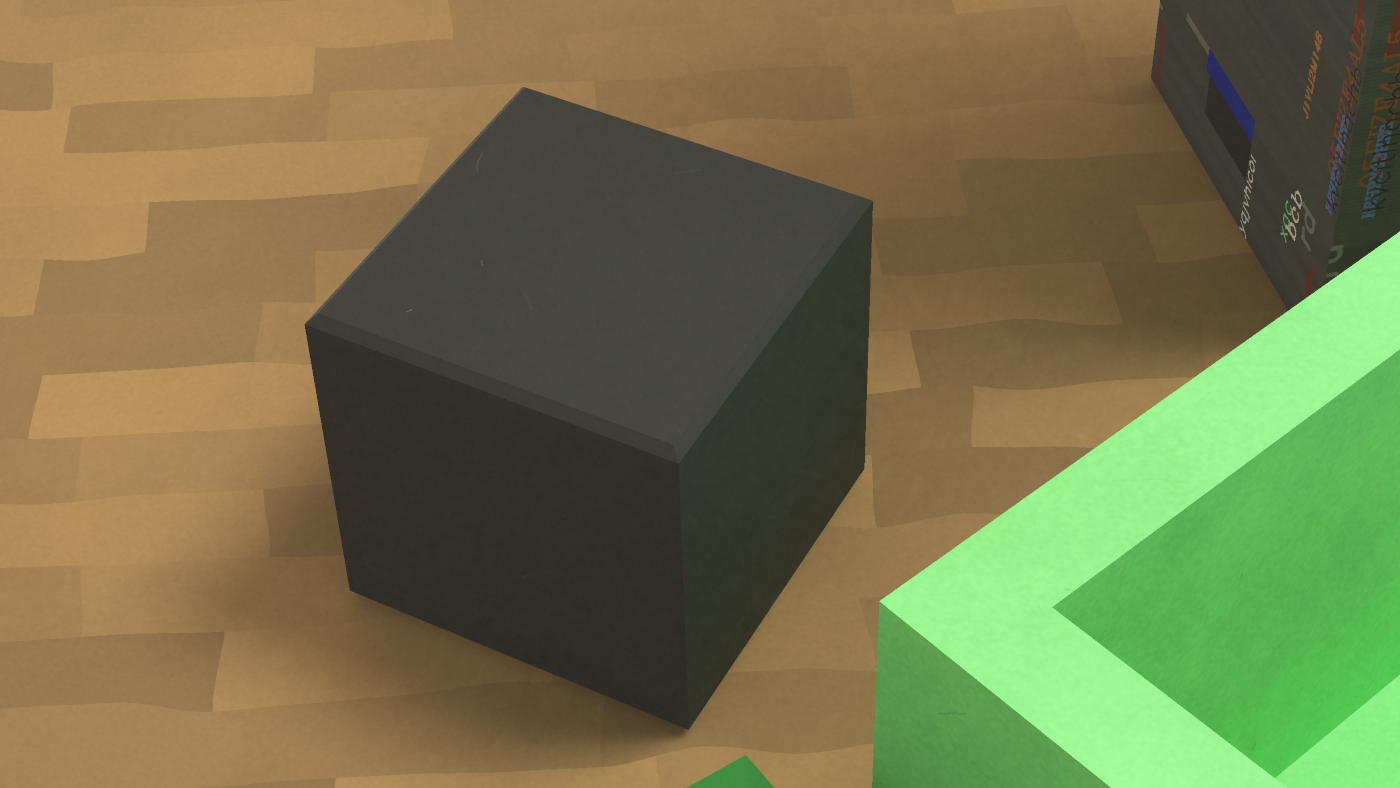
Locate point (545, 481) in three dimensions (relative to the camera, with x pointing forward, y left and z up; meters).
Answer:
(0.338, 0.019, -0.011)

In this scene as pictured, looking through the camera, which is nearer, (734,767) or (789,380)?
(734,767)

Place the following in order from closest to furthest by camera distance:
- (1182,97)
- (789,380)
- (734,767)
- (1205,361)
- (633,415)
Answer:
(734,767)
(633,415)
(789,380)
(1205,361)
(1182,97)

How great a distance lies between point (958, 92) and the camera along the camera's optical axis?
455 millimetres

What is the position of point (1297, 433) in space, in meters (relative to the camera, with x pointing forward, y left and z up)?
(0.294, -0.065, -0.004)

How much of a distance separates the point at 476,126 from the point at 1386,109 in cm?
15.2

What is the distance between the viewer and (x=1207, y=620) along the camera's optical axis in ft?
1.002

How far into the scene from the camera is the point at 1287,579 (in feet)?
1.034

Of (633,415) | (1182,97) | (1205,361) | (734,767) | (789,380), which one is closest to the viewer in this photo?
(734,767)

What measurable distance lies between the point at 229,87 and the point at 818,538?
14.3cm

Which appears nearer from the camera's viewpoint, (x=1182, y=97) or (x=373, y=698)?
(x=373, y=698)

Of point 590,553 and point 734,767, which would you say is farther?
point 590,553

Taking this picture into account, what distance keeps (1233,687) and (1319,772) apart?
35mm

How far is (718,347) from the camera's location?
0.335 m

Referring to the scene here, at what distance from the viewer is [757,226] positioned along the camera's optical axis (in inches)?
13.80

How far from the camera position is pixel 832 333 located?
0.358 m

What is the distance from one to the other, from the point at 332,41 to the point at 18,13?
2.25 inches

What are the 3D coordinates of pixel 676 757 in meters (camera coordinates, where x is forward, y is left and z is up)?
(0.357, 0.003, -0.048)

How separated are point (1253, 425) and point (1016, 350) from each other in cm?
11.8

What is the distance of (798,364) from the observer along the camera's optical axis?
0.350 meters

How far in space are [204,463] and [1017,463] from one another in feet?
0.390

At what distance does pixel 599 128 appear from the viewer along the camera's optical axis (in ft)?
1.199

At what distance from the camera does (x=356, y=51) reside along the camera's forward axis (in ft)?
1.530
